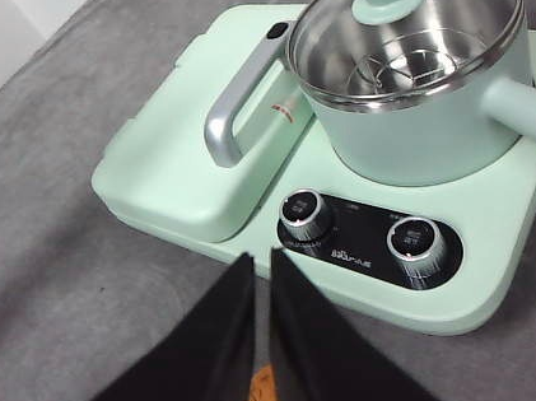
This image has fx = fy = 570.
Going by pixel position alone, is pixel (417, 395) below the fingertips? yes
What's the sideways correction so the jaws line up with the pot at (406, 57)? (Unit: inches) 4.0 inches right
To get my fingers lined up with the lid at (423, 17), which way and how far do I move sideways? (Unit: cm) 11.2 centimetres right
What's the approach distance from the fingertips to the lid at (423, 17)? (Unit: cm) 29.3 centimetres
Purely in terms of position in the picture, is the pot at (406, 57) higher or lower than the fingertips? higher
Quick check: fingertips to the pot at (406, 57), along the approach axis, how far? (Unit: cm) 29.0 centimetres
